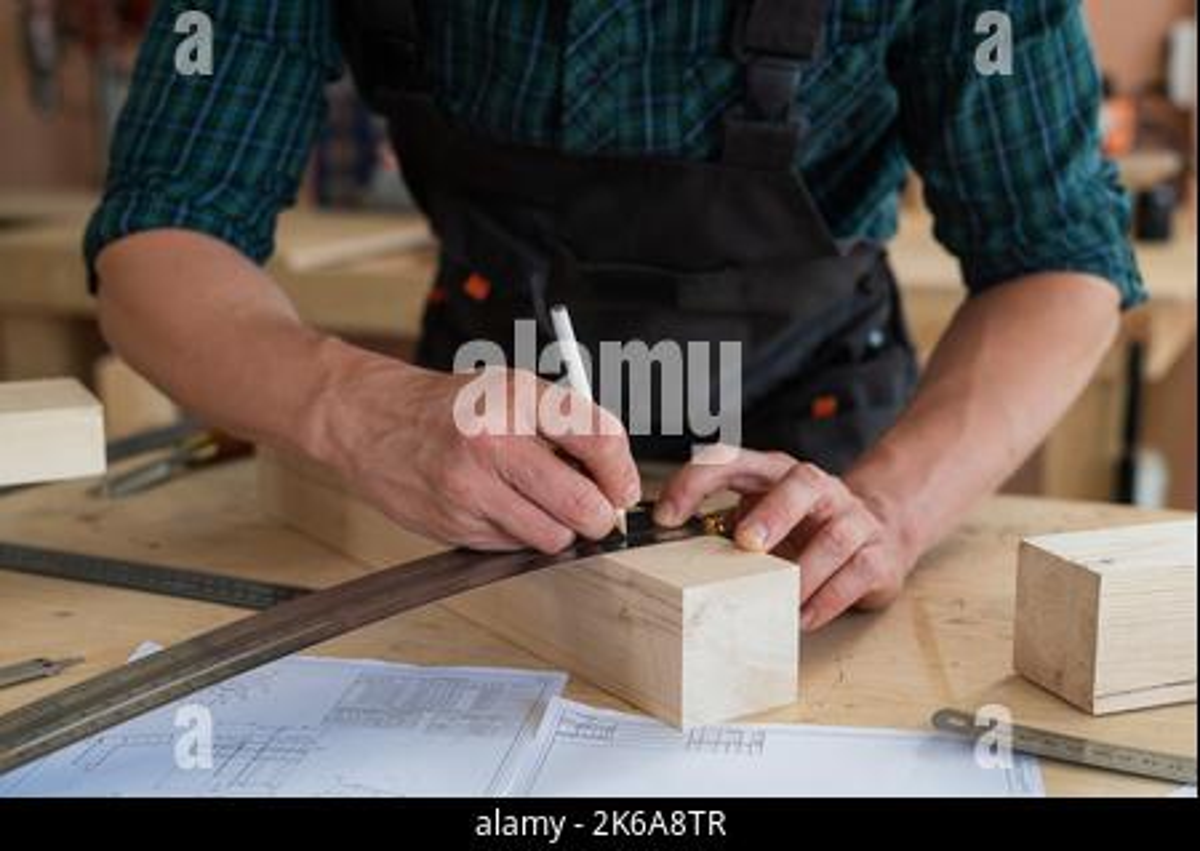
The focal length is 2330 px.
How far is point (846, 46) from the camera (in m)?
1.595
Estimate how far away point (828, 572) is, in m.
1.376
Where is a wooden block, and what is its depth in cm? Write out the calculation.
Location: (601, 606)
Edges: (260, 494), (798, 665)
Apparent span = √((798 - 260)² + (665 - 494)²) = 565 px
Physical span ≈ 31.1 cm
Depth = focal length × physical span / apparent span = 2330 × 31.1 / 565 = 128.3 cm
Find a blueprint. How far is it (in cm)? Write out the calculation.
Location: (753, 764)
Edges: (534, 753), (1041, 780)
Apparent span = √((1041 - 534)² + (780 - 753)²) = 508 px
Physical span ≈ 26.5 cm
Depth = focal length × physical span / apparent span = 2330 × 26.5 / 508 = 121.5 cm
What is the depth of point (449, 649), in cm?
137.2
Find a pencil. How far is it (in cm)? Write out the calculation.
Location: (577, 377)
Edges: (556, 305), (625, 534)
Apparent span = √((625 - 556)² + (534 - 305)²) = 239 px
Physical span ≈ 14.0 cm
Depth = focal length × physical span / apparent span = 2330 × 14.0 / 239 = 136.5 cm
